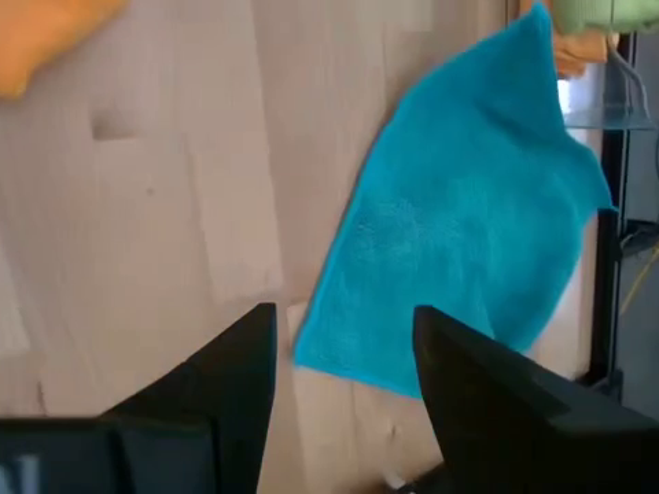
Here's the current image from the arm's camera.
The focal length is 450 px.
What distance is the surface at (x=497, y=416) from the camera at in inches?
2.7 inches.
What's the depth of the surface at (x=264, y=54) in this frame in inches?
9.9 inches.
For this image, determine the depth of the surface at (x=398, y=324). Give it in inches.
13.5 inches.
Tell me how far into the scene the surface at (x=339, y=330) sits, measured from the camera. Give it in inches.
12.3 inches.
Which is nearer in depth, the surface at (x=448, y=244) or the surface at (x=256, y=449)?
The surface at (x=256, y=449).
Estimate how far from the lens the surface at (x=490, y=472) is. Give it in inches.
2.8 inches.
